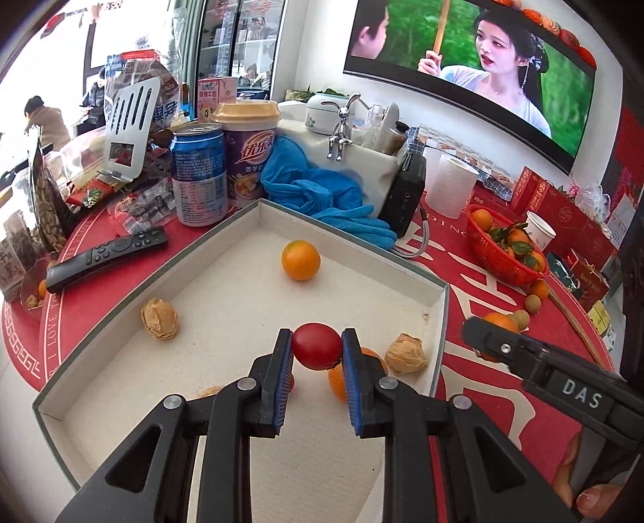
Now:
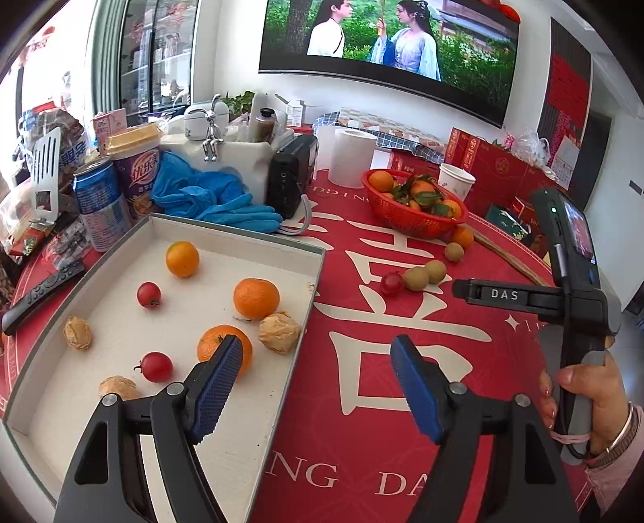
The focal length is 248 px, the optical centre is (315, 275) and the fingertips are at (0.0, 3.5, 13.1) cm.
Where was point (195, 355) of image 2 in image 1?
[324, 373]
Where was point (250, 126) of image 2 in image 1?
[381, 136]
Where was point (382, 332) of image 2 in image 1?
[479, 371]
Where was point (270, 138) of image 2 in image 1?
[397, 153]
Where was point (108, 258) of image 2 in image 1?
[208, 239]
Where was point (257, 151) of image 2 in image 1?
[387, 164]
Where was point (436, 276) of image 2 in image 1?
[522, 326]
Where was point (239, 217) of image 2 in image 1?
[360, 228]
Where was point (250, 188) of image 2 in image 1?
[371, 199]
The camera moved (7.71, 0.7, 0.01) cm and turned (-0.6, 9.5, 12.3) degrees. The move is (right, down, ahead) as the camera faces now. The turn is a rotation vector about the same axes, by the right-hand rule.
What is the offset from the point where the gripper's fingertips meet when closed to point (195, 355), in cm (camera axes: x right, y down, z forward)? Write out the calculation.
Same point in image 1: (324, 373)
Lens distortion: too large to triangulate
Depth by eye ≈ 16.3 cm
Right of the camera ≈ -9.0 cm
Down from the camera ≈ 6.0 cm
From the fingertips = (right, down, depth) - fingertips = (-9.0, 6.0, 16.3) - (0.0, 3.5, 13.1) = (-9.0, 2.5, 3.2) cm
Would the fingertips close on that exact spot? no
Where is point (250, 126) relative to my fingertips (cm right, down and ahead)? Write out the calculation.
Same point in image 1: (381, 136)
Lens distortion: too large to triangulate
Depth by eye ≈ 24.9 cm
Right of the camera ≈ -7.8 cm
Down from the camera ≈ -17.6 cm
From the fingertips = (right, down, depth) - fingertips = (-7.8, -17.6, 24.9) - (0.0, 3.5, 13.1) = (-7.8, -21.1, 11.8) cm
Would the fingertips close on that exact spot? no
